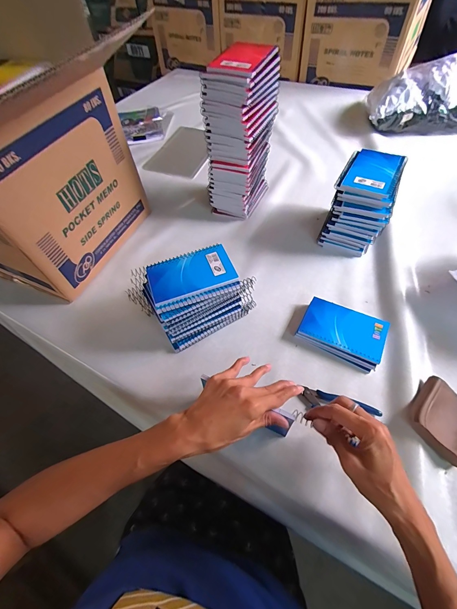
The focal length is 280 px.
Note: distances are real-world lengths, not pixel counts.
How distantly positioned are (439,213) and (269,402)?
2.054ft

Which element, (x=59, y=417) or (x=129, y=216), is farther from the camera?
(x=59, y=417)

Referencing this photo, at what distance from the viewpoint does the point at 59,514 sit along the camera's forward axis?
0.296 metres

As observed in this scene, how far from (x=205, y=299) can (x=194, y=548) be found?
377mm

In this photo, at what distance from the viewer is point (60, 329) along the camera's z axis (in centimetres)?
52.9

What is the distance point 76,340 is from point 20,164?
11.69 inches

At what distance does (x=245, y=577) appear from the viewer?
0.390 meters

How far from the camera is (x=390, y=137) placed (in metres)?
0.828

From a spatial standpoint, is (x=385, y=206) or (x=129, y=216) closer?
(x=385, y=206)

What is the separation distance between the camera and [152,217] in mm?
703

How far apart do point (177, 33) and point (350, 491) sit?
1745mm

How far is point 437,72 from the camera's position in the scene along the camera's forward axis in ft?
2.529

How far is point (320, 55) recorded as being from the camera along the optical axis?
102.9cm

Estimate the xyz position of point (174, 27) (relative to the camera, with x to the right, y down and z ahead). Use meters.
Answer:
(-0.238, -1.222, 1.217)

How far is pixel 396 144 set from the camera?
2.618ft

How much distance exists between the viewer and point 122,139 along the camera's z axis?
557mm

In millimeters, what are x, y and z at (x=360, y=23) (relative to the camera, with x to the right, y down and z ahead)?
(441, -937, 920)

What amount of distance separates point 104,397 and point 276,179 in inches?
26.19

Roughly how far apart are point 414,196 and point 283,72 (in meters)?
0.843

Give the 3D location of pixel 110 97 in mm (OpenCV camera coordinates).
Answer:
(-216, -377, 502)

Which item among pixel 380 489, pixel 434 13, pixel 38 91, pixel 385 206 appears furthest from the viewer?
pixel 434 13

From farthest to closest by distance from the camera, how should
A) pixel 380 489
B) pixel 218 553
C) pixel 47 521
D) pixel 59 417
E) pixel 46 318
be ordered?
pixel 59 417 > pixel 46 318 > pixel 218 553 > pixel 47 521 > pixel 380 489

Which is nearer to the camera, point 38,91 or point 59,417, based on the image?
point 38,91
